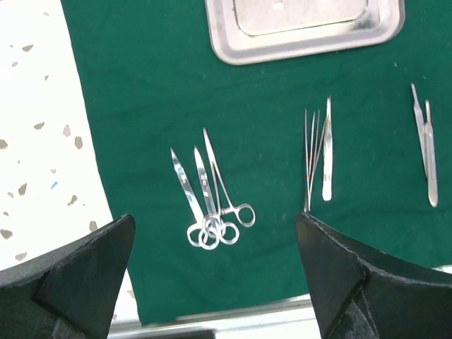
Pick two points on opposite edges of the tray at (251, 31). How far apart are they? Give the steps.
Real size ≈ 24.4 cm
Edge pixels: (210, 32), (397, 32)
Size in pixels = 397 - 210 = 187 px
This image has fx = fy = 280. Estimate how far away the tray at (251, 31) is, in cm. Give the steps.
Depth = focal length × real size / size in pixels = 280 × 24.4 / 187 = 36.5 cm
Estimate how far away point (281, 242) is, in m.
0.371
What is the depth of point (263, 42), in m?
0.360
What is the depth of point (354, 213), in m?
0.365
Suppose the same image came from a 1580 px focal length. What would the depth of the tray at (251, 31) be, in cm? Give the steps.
Depth = focal length × real size / size in pixels = 1580 × 24.4 / 187 = 206.2 cm
